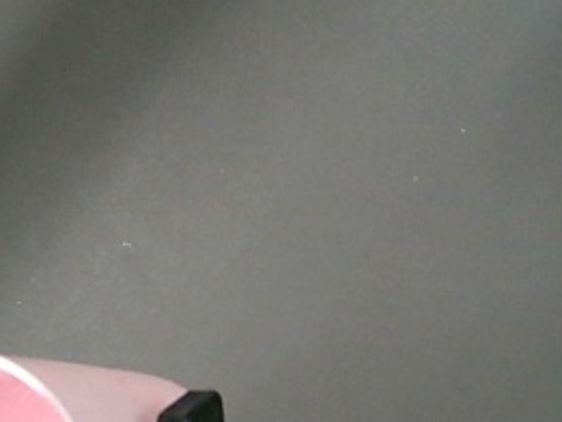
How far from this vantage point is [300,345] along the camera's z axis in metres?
0.588

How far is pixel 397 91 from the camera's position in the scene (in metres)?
0.535

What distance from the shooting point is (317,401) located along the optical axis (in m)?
0.596

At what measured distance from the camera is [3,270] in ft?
2.012

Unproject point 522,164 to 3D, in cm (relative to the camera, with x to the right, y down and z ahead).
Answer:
(15.0, -2.9, 53.3)

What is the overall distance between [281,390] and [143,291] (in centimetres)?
12.2

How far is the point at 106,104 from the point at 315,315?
0.205m

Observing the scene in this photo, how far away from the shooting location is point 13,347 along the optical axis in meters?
0.627

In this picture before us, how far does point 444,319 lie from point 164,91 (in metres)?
0.243

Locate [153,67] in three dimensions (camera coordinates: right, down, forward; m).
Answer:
(-0.086, -0.096, 0.558)

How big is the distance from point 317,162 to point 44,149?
0.639ft

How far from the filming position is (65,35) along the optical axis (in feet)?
1.844

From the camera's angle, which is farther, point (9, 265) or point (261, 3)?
point (9, 265)

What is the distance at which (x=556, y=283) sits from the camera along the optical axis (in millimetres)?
548

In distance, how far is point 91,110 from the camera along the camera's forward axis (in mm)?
572

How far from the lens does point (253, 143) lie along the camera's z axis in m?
0.559

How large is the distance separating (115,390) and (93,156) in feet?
1.283

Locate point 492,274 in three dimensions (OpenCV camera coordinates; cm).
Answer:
(13.7, 4.2, 55.3)

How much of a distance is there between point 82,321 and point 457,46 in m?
0.328
